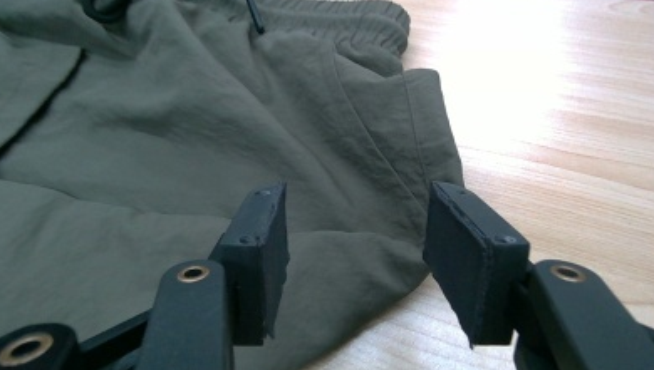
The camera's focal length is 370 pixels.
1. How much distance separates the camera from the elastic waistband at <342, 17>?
25.2 centimeters.
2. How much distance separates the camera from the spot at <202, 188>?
19.8 centimeters.
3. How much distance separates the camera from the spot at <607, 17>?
26.9 centimeters.
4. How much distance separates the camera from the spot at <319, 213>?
17.8 centimeters.
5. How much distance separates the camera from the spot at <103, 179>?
20.7 centimeters.
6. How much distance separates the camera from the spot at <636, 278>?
15.5 centimeters.
